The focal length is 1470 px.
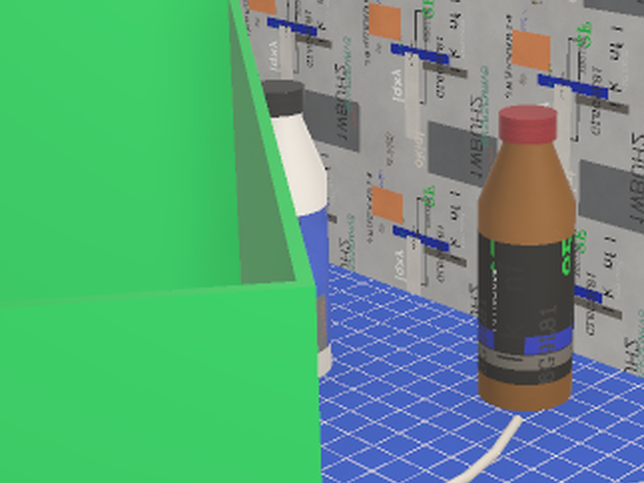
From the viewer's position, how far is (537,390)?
764 millimetres

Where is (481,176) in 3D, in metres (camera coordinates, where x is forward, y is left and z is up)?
(1.129, -0.123, 0.050)

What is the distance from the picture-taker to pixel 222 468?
360 millimetres

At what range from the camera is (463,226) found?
1.158 m

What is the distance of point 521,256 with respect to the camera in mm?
739

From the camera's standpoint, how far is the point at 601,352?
1.081m

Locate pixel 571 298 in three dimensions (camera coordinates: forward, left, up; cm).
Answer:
(76.0, -13.0, -3.0)

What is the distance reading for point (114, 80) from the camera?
72.7 centimetres

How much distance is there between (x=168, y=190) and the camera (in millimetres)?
749

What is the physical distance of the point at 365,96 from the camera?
3.961ft

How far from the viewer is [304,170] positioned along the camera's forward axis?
0.775 meters
